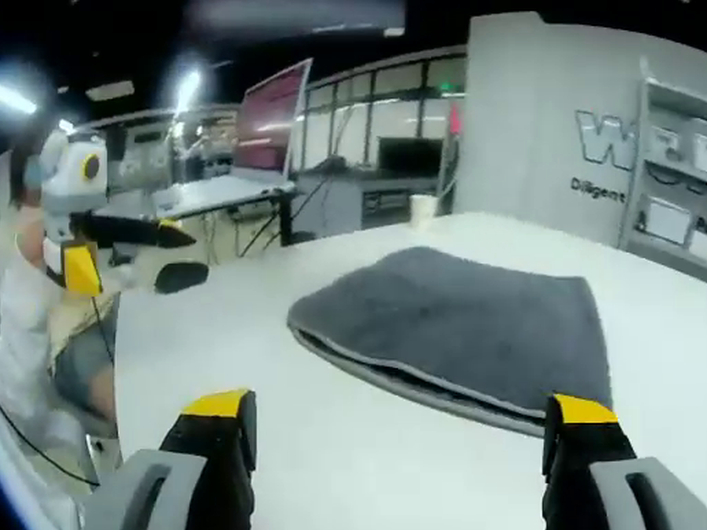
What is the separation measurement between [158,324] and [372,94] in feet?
14.993

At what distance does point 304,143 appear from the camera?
17.922 ft

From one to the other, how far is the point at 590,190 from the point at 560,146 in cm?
47.7

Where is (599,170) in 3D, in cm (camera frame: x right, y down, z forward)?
(204.0, -81.6, 170.4)

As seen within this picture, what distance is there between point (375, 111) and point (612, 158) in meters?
3.367

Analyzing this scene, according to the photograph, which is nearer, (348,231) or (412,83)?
(348,231)

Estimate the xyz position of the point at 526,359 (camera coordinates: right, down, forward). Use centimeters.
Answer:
(17.3, 9.7, 24.6)

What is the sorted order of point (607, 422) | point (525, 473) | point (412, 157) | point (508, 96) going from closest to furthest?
point (607, 422)
point (525, 473)
point (508, 96)
point (412, 157)

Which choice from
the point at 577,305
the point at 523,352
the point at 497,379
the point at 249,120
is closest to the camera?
the point at 497,379

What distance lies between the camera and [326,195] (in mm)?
2456

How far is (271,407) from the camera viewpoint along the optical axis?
0.721ft

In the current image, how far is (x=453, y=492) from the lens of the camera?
14.1 centimetres

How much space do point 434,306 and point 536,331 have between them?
0.438 ft

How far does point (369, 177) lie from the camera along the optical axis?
228.8 centimetres

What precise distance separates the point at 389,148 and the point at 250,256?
3248mm

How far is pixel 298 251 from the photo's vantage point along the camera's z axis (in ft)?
1.904

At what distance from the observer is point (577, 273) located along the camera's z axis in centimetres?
48.6

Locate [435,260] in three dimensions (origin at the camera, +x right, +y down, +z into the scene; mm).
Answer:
(145, -8, 500)

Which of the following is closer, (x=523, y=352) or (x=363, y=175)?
(x=523, y=352)

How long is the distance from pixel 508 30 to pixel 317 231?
2.746m

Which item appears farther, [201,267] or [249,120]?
[249,120]

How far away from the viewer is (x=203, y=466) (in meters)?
0.056

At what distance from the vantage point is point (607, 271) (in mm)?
501
